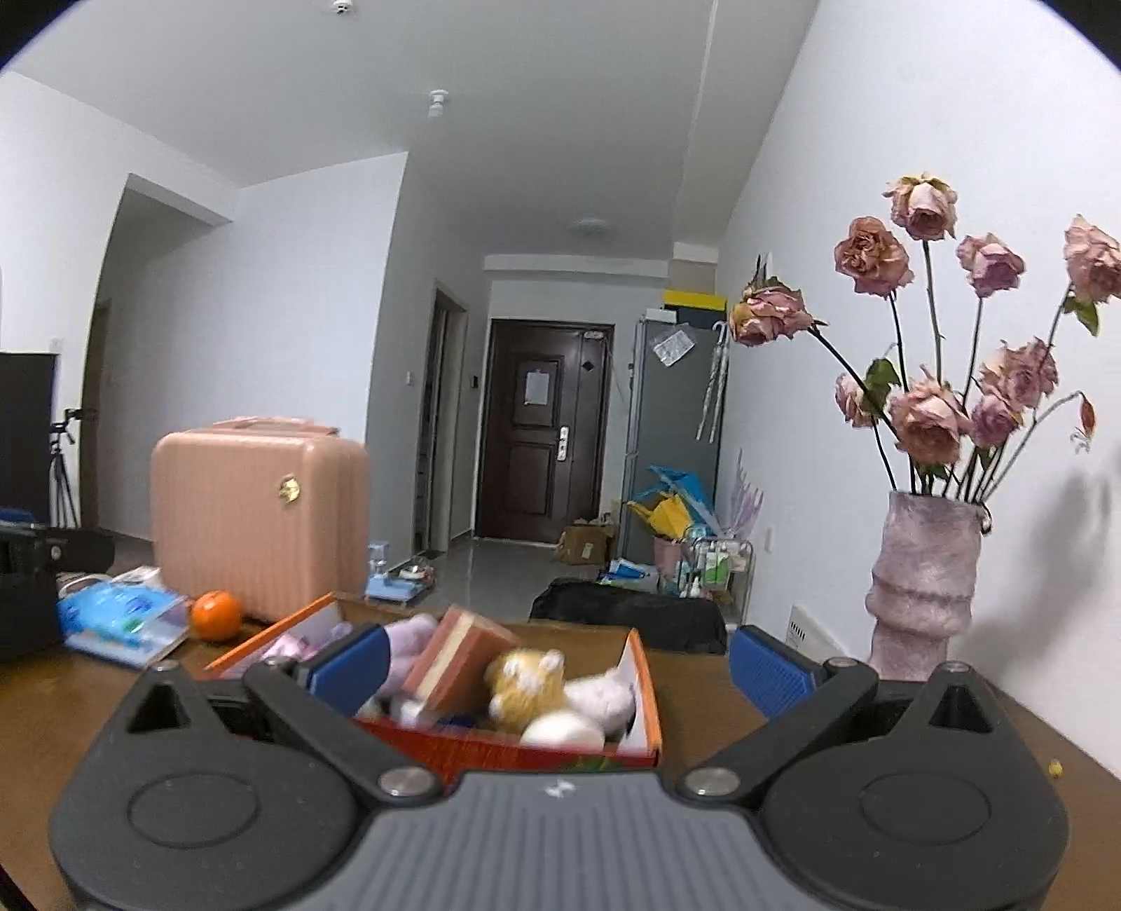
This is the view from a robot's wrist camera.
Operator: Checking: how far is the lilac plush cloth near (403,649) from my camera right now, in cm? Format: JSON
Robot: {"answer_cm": 36.4}
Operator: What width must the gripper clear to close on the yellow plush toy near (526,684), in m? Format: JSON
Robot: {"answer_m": 0.052}
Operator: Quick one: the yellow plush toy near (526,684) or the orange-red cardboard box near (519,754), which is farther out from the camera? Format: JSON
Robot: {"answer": "yellow plush toy"}
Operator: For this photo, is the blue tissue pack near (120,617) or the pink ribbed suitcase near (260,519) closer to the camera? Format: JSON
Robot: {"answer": "blue tissue pack"}
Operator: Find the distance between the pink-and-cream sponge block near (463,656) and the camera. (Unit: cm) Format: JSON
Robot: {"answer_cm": 34.6}
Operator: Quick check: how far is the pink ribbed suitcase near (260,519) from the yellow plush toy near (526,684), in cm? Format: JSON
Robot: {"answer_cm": 39.4}
